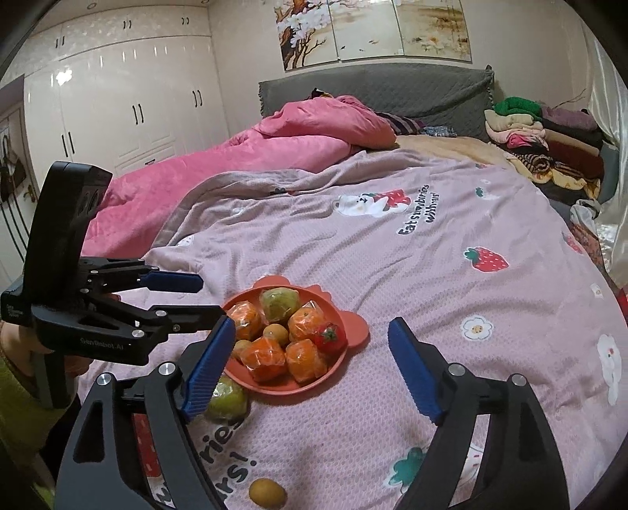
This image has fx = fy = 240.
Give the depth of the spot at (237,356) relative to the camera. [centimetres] 22.5 centimetres
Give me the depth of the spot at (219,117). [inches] 95.6 inches
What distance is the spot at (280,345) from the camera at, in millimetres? 231 millimetres
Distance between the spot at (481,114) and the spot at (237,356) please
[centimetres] 209.1 centimetres
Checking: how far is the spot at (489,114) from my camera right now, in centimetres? 115.9 centimetres
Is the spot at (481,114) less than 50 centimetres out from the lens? Nope
